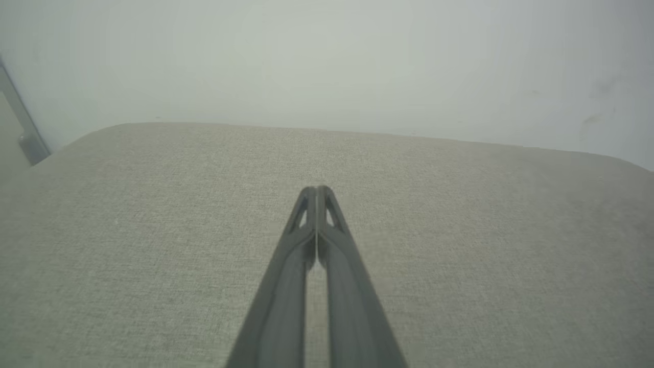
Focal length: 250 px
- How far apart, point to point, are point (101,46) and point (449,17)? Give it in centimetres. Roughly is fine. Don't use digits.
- seventy-two centimetres
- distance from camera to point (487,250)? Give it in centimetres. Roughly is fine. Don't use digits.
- twenty-four centimetres
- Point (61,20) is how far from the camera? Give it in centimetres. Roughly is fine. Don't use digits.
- forty-eight centimetres
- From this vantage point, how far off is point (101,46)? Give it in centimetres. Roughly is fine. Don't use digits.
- fifty-one centimetres
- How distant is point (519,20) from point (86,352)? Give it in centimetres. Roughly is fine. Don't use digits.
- seventy-eight centimetres
